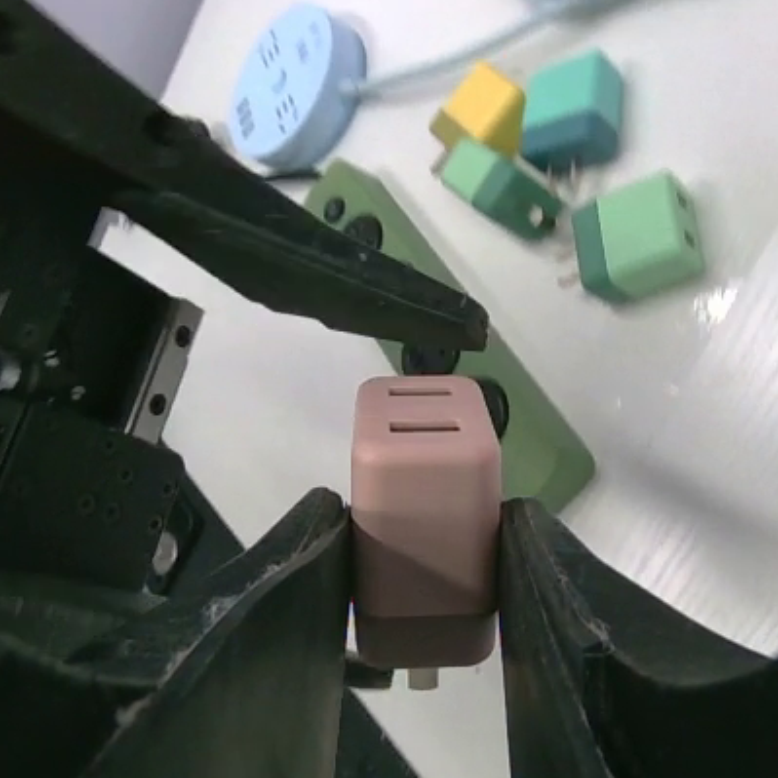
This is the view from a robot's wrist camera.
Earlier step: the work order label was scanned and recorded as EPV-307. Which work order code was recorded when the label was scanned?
The recorded work order code was EPV-307.
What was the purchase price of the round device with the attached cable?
The photo cannot show that.
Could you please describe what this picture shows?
A dark robotic gripper holds a pink plug-like block above a light surface on which lie a green bar with dark round features, several yellow, teal and green plug-like blocks, and a round light blue device with a cable.
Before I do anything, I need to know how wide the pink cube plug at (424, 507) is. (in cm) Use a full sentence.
The breadth of the pink cube plug at (424, 507) is about 2.5 centimeters.
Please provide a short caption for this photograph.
Robotic gripper holding a pink plug
